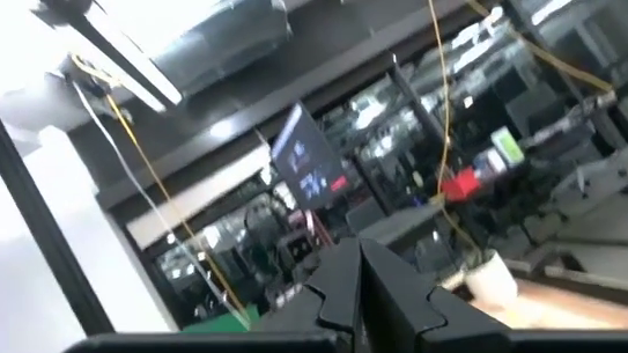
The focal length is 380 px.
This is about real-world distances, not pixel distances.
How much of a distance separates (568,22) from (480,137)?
1565 millimetres

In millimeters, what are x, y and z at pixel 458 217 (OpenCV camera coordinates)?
(1343, 376, 3406)

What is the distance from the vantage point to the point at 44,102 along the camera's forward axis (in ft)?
10.327

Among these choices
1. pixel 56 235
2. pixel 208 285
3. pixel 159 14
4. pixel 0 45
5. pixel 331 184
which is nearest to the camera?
pixel 56 235

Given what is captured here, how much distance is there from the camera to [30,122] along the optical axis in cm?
325.4

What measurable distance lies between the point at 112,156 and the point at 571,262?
3.887 m

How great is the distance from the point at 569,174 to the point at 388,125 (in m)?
1.887

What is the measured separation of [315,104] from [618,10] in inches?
132.37

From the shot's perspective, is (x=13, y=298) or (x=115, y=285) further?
(x=115, y=285)

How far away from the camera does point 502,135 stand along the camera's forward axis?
104.28 inches

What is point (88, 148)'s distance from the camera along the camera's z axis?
3.668 m

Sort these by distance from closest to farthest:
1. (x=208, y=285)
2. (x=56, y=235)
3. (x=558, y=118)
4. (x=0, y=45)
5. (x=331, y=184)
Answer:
1. (x=56, y=235)
2. (x=331, y=184)
3. (x=0, y=45)
4. (x=558, y=118)
5. (x=208, y=285)

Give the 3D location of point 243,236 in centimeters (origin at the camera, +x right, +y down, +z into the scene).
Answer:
(-70.2, 60.3, 374.2)

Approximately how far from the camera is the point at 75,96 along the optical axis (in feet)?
10.870

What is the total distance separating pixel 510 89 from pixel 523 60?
35.3 cm

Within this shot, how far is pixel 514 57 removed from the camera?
3939 millimetres

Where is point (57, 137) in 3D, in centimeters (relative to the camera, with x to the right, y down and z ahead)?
(-244.7, -37.3, 362.6)

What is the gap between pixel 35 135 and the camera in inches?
133.26

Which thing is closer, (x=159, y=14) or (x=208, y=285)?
(x=159, y=14)

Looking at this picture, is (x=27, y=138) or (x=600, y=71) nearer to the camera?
(x=27, y=138)

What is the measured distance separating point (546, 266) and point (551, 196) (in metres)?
3.587

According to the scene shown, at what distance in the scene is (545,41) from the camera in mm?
3896

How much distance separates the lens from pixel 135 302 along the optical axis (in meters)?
3.244
